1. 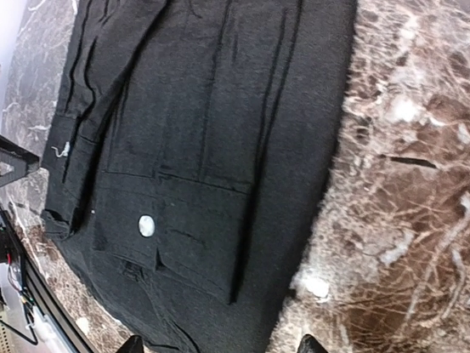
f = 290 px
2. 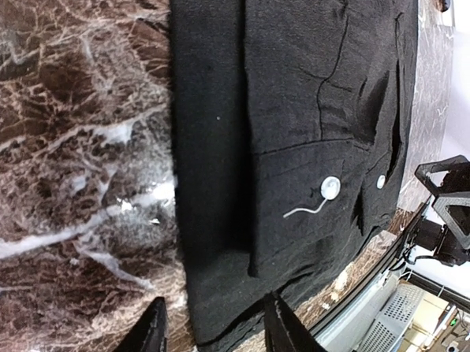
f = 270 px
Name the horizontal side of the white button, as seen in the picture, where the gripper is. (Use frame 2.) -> Left
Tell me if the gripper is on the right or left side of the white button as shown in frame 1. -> Right
